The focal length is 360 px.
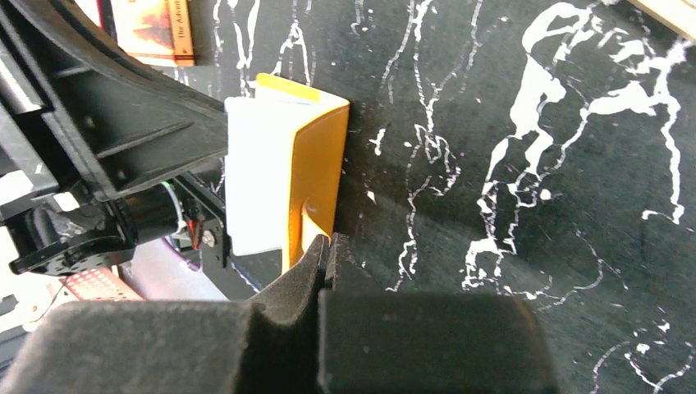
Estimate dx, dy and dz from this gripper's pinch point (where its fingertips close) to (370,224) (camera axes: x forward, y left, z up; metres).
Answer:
(0.079, -0.022, 0.002)

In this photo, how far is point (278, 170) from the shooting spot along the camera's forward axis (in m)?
0.195

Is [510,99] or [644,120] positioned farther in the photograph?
[510,99]

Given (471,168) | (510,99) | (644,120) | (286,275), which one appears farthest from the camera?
(471,168)

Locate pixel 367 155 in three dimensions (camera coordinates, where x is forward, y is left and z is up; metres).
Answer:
(0.215, -0.011, 0.027)

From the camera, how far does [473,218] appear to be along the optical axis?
18.0 cm

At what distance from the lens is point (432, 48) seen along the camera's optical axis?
0.553 ft

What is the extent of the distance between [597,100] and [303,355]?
0.139m

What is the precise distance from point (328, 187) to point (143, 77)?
11.5 centimetres

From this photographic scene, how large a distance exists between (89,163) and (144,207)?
219mm

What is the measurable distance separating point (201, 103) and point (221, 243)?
0.710 feet

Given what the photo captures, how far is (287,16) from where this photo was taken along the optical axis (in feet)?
0.739

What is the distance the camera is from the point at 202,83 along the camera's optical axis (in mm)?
318

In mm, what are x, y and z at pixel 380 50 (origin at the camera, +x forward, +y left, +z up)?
(188, -17, 80)

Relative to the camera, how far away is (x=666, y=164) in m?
0.124

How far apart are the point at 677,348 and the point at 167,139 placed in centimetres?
25.0

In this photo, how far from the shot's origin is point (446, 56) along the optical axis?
0.544ft

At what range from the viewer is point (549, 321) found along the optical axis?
0.552 feet

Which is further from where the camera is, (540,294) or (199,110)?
(199,110)

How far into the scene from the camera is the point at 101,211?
0.333m

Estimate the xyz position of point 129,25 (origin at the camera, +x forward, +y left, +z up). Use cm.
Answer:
(33.3, 20.8, 16.6)

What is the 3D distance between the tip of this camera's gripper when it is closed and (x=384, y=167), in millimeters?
75

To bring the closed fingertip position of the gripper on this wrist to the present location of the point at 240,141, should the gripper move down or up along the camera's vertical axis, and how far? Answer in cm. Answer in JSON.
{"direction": "up", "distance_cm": 5.0}

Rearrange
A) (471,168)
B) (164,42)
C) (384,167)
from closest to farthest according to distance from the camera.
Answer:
(471,168), (384,167), (164,42)

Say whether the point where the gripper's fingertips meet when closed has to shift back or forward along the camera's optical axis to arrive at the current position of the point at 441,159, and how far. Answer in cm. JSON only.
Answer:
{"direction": "forward", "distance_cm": 3.3}

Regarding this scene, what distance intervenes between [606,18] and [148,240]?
0.420m

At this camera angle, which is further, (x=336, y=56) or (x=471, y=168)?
(x=336, y=56)
